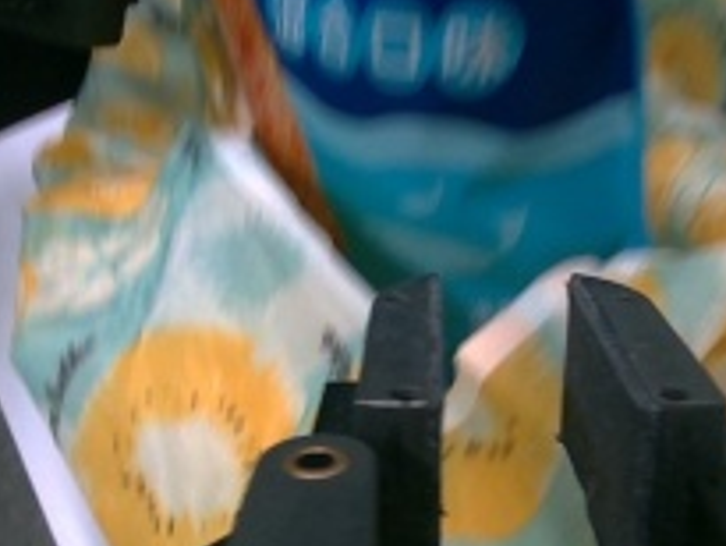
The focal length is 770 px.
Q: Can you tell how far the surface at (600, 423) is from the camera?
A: about 3.4 in
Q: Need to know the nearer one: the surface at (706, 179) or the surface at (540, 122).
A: the surface at (540, 122)
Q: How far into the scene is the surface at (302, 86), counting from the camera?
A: about 6.2 in
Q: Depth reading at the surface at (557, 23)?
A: about 5.1 in
